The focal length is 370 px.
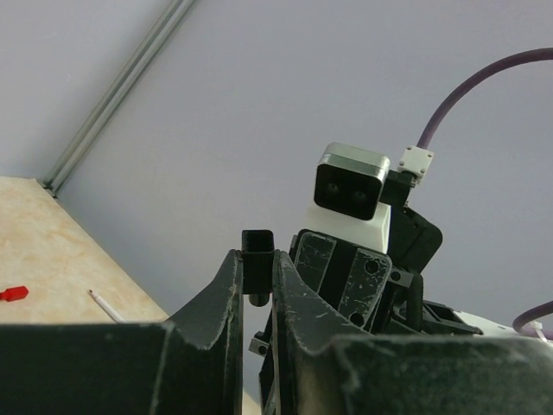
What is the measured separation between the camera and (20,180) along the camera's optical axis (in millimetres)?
669

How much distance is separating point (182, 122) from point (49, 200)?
0.293m

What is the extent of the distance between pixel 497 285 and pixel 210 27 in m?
0.696

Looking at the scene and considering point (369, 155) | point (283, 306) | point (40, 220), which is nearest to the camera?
point (283, 306)

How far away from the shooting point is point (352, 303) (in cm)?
22.2

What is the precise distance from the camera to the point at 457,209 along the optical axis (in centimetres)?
63.8

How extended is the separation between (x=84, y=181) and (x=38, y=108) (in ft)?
0.617

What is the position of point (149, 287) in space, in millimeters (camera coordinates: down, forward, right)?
(163, 748, -260)

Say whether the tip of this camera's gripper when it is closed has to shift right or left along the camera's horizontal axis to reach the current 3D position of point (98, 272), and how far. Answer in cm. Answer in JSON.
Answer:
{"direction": "left", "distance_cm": 29.2}

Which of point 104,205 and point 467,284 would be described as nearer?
point 467,284

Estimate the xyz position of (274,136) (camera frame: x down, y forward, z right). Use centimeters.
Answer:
(-13.3, 70.1, -0.5)

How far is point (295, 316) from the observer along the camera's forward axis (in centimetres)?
8.1

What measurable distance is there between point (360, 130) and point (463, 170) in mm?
182

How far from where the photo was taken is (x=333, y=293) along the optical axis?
0.226 meters

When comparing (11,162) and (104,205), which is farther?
(104,205)

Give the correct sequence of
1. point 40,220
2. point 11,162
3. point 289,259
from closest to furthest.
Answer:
point 289,259, point 40,220, point 11,162

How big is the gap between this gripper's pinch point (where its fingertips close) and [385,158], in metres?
0.125

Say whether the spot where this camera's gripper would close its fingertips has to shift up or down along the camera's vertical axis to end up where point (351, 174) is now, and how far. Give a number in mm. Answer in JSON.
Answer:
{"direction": "up", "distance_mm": 40}

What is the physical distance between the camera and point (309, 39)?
27.07 inches

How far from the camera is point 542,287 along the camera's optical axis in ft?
1.997

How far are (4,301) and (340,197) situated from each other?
0.431 metres

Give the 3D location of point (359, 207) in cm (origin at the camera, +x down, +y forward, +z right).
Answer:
(0.0, 24.1, 5.3)

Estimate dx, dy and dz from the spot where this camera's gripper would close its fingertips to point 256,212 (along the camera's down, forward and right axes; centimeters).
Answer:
(-1.0, 55.8, -3.2)

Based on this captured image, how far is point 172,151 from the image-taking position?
2.431ft

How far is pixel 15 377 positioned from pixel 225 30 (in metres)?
0.782

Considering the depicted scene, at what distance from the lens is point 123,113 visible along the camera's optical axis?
30.02 inches

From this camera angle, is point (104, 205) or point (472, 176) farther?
point (104, 205)
